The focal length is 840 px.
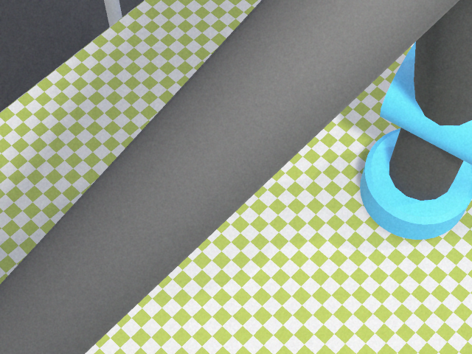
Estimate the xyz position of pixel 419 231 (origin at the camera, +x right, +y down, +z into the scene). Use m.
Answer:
(0.133, 0.040, 0.611)

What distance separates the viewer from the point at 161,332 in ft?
1.951

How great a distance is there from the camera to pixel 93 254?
323mm

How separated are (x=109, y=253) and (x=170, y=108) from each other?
0.061 m

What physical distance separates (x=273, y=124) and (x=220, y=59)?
30 mm

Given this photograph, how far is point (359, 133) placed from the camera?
0.670 meters

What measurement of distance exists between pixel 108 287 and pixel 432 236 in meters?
0.351

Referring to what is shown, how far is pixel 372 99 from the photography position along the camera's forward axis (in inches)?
26.97

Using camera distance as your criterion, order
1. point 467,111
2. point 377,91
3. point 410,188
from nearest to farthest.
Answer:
1. point 467,111
2. point 410,188
3. point 377,91

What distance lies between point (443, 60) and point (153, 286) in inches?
6.80

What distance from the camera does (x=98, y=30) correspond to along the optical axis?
5.743 ft

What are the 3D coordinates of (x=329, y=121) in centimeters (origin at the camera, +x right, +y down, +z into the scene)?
(3.3, -2.0, 30.0)

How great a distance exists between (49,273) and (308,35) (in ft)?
0.470

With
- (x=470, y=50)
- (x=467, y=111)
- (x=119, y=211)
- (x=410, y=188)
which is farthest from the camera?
(x=410, y=188)

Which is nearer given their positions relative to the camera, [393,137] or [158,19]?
[393,137]

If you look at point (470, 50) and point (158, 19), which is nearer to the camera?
point (470, 50)

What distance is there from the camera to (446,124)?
1.646 feet

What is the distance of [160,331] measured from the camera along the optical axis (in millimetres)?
595

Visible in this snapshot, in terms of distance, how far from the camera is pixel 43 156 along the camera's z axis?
66.1cm

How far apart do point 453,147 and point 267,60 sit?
266 millimetres

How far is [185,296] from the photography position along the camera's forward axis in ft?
1.991

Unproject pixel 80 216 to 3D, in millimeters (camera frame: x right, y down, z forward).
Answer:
(-61, 15, 328)
